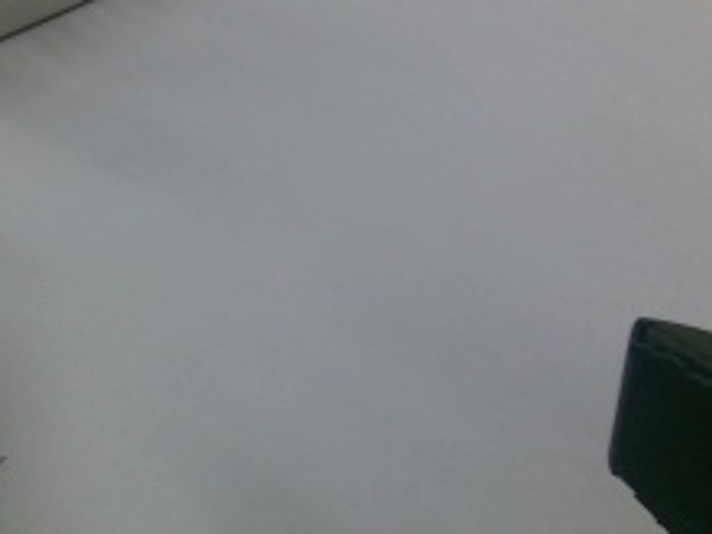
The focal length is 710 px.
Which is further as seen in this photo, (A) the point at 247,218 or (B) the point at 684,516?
(A) the point at 247,218

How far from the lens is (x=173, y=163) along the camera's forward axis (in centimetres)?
26.0

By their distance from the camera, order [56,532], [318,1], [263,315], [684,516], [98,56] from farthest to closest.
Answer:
[318,1] > [98,56] > [263,315] > [56,532] > [684,516]

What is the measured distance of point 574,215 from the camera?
0.774ft

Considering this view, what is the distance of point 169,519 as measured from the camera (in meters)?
0.156

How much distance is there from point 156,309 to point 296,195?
67mm

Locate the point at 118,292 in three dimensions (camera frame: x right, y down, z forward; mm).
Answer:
(-74, 8, 209)

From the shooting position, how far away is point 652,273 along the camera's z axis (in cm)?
21.7

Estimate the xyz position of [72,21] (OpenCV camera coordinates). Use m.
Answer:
(-0.148, -0.129, 0.354)

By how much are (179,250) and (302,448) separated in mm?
85

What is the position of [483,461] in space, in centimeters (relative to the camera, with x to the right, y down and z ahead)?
(2.9, 4.6, 17.0)

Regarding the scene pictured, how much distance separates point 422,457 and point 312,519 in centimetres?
3.1

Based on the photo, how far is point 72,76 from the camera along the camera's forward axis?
312 mm

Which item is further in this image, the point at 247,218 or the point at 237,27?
the point at 237,27

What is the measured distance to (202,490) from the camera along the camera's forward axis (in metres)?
0.162

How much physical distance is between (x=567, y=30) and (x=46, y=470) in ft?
0.913

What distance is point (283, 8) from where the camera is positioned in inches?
13.97

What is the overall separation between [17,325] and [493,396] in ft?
0.451

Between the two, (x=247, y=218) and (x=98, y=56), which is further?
(x=98, y=56)

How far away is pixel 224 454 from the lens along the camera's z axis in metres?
0.169

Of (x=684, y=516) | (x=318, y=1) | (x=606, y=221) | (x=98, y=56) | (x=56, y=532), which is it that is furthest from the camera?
(x=318, y=1)

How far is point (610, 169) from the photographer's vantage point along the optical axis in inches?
10.00

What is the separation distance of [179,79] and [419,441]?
0.204 meters
